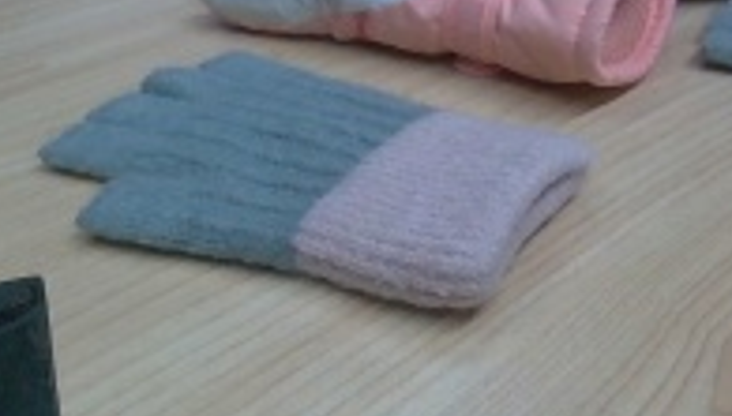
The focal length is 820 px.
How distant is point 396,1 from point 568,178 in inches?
4.63

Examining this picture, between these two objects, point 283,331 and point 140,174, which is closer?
point 283,331

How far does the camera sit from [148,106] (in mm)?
277

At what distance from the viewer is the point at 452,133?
24.3 centimetres

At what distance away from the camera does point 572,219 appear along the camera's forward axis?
0.761 ft

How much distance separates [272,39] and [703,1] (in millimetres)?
197

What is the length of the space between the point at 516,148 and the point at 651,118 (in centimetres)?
7.6

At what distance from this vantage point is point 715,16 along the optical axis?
0.34 meters

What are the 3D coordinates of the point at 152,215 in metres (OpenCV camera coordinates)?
(-0.058, 0.002, 0.224)

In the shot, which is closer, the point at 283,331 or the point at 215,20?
the point at 283,331

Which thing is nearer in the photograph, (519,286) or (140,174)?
(519,286)

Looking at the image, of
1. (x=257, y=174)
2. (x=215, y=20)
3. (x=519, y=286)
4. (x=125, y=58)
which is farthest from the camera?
(x=215, y=20)

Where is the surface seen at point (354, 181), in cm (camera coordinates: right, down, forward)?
(-0.3, -0.7, 22.1)

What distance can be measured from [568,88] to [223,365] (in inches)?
7.10

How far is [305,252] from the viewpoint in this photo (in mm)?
208

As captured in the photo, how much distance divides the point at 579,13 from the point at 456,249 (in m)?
0.12

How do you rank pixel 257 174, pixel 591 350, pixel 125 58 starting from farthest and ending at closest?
pixel 125 58, pixel 257 174, pixel 591 350

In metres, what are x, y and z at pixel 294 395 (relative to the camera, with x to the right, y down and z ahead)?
(-0.016, 0.041, 0.175)

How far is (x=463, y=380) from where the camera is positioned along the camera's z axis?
0.18 m

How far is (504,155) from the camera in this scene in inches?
9.00

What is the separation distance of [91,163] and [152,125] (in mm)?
23

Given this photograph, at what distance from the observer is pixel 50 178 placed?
0.847ft

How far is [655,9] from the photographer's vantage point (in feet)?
0.98
